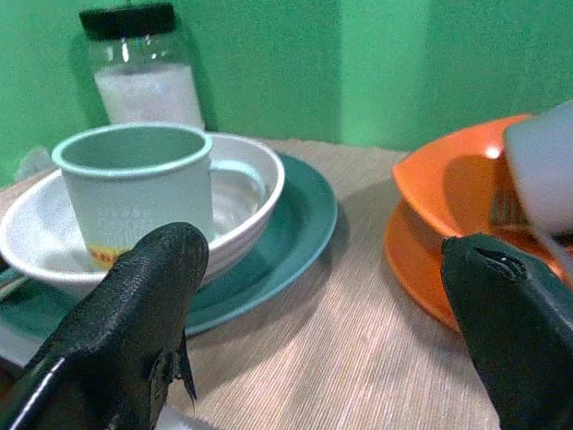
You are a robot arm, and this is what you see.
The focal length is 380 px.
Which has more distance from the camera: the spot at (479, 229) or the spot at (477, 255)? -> the spot at (479, 229)
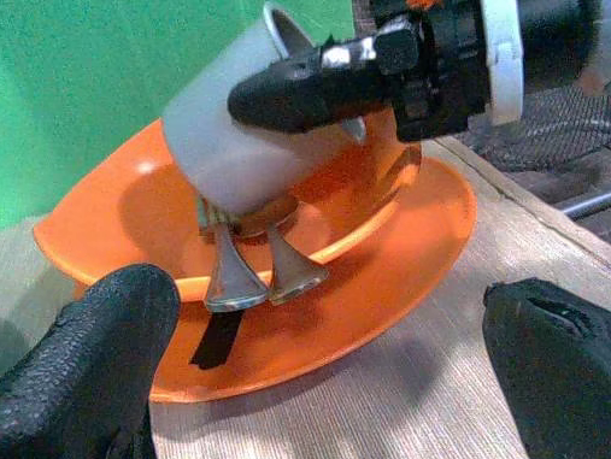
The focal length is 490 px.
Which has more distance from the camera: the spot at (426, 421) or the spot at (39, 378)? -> the spot at (426, 421)
